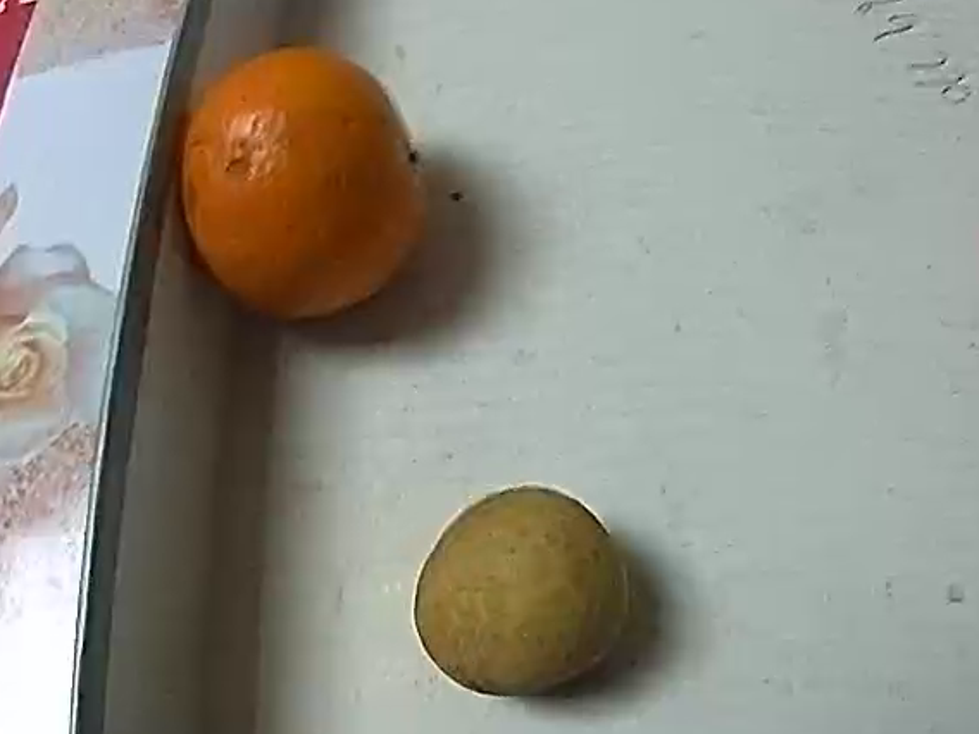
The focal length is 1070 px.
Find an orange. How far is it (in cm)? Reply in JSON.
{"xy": [302, 180], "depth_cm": 13.3}
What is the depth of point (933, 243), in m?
0.159
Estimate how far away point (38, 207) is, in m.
0.181
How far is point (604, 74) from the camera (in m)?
0.173
